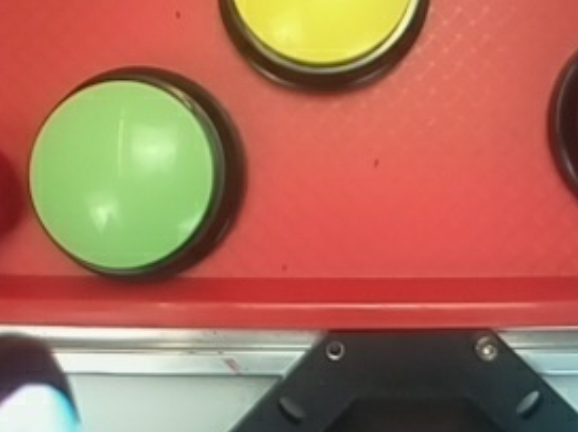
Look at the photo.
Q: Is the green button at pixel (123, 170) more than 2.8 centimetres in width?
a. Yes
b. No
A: a
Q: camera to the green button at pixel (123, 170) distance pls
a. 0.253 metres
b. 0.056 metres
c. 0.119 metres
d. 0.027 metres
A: a
